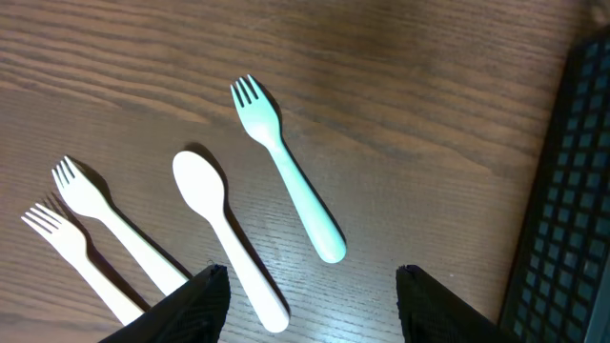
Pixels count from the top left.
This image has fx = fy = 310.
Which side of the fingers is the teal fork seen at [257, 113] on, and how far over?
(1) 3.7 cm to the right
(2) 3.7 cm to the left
2
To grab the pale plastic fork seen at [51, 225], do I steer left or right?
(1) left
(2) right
1
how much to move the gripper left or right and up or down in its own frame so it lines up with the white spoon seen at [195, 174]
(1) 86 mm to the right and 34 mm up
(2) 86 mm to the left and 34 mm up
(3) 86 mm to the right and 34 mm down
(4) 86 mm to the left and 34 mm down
4
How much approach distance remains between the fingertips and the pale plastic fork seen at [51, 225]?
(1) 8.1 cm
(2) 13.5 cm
2
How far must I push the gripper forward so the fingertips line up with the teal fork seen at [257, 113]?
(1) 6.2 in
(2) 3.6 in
1
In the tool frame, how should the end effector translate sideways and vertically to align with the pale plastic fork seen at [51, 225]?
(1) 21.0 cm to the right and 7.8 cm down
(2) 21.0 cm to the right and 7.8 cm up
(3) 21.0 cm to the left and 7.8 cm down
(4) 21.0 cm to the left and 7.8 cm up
3
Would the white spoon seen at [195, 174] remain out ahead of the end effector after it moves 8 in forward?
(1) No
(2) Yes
1
